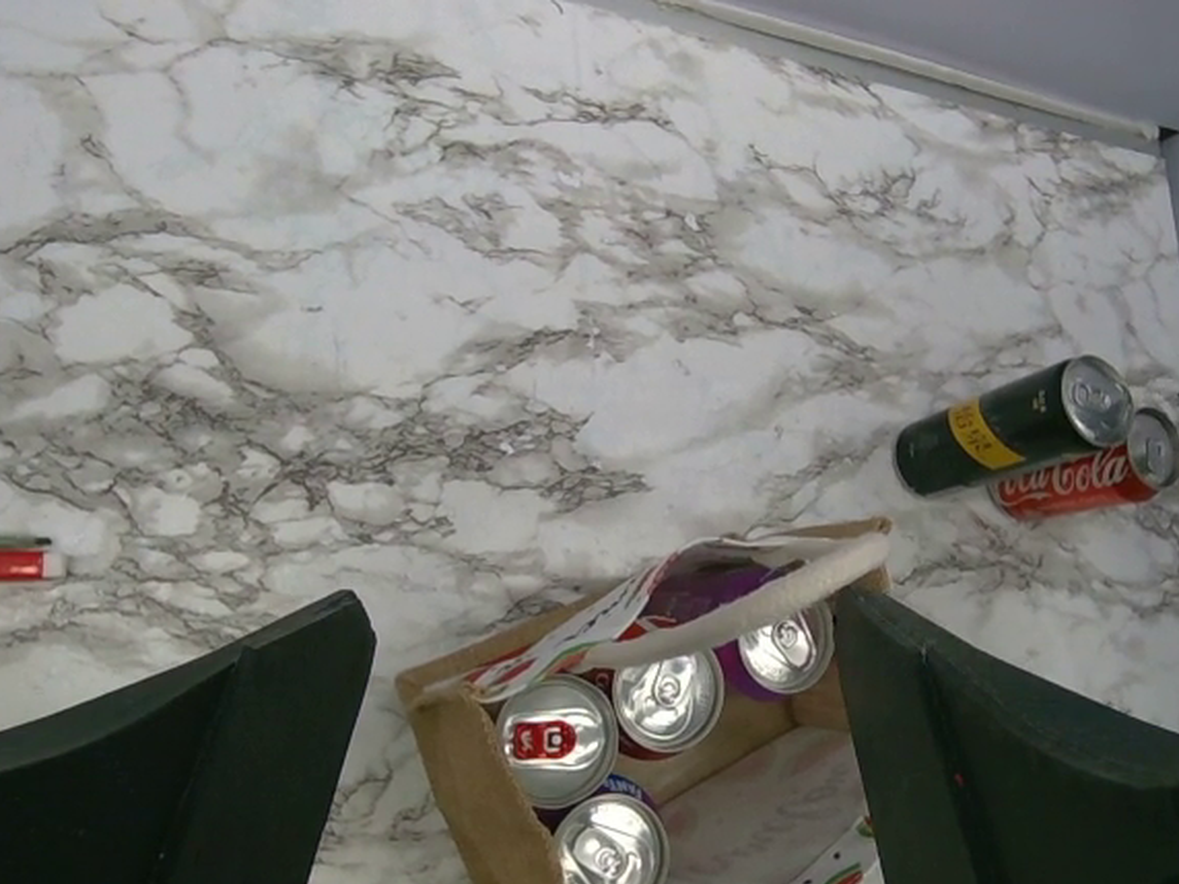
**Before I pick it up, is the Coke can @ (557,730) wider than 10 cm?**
No.

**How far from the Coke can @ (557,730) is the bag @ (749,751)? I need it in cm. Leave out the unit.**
20.7

